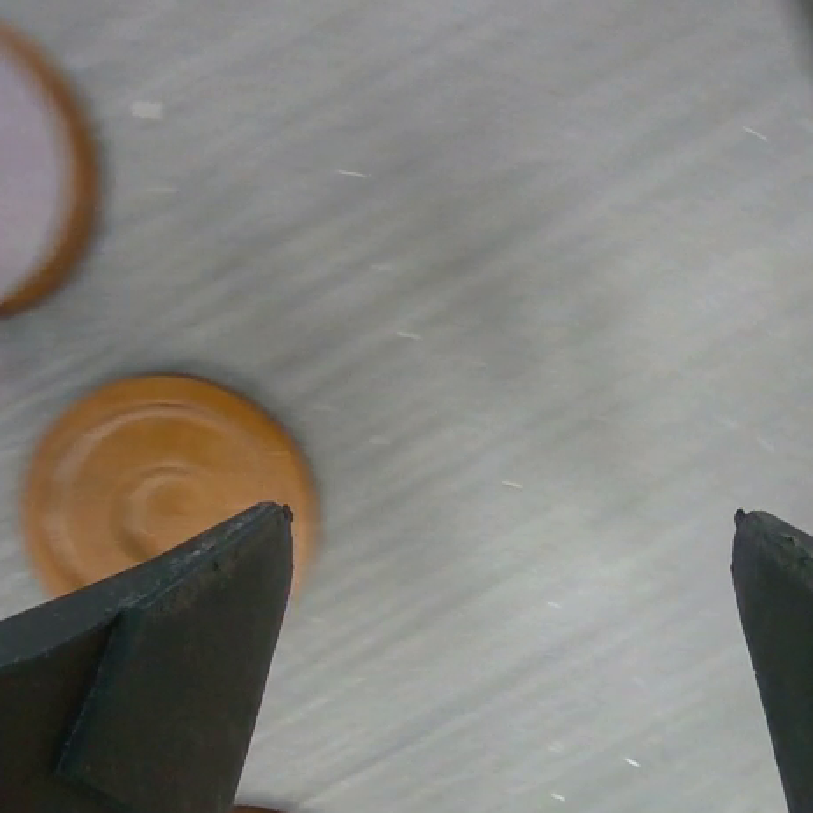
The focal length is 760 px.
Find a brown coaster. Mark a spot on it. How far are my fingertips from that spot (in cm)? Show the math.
Where the fingertips would meet: at (510, 517), depth ≈ 14.9 cm
Brown coaster: at (164, 455), depth ≈ 28.3 cm
Forward = object depth − fingertip depth = 28.3 − 14.9 = 13.4 cm
Right of the fingertips ≈ -13.2 cm
Down from the fingertips ≈ -0.7 cm
Total distance = √(forward² + right² + down²) = √(13.4² + (-13.2)² + (-0.7)²) = 18.8 cm
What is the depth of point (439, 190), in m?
0.28
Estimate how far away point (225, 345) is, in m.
0.29
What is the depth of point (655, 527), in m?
0.31
